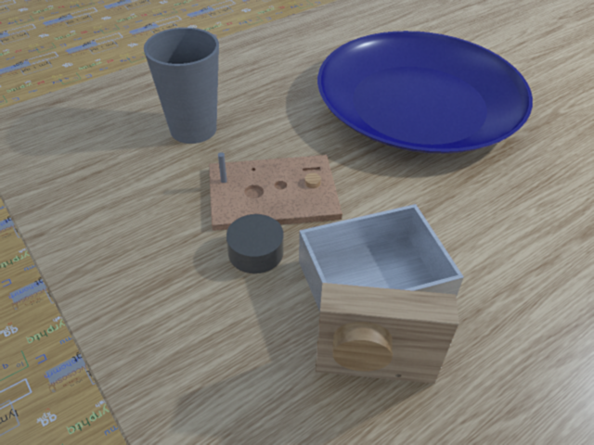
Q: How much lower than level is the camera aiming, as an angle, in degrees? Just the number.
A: 47
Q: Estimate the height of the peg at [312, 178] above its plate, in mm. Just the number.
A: 7
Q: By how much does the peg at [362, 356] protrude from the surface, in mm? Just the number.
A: 15
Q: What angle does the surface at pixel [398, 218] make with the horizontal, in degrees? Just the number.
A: 90
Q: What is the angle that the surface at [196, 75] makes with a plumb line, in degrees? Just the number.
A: 6
